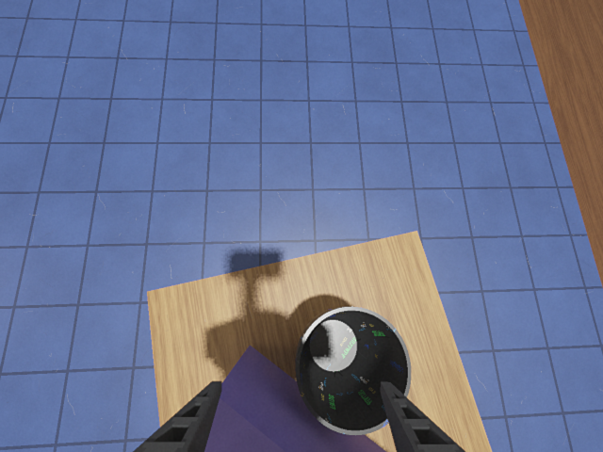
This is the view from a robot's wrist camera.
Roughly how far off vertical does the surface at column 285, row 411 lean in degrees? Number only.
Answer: 0
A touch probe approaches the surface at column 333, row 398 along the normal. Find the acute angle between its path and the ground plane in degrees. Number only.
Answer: 9
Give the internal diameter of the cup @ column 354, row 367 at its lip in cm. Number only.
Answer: 6.6
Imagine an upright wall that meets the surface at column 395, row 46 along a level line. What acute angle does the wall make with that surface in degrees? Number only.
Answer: 90
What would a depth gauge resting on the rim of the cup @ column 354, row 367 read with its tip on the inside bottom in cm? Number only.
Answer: 7.5
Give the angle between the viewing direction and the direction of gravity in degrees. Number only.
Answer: 14
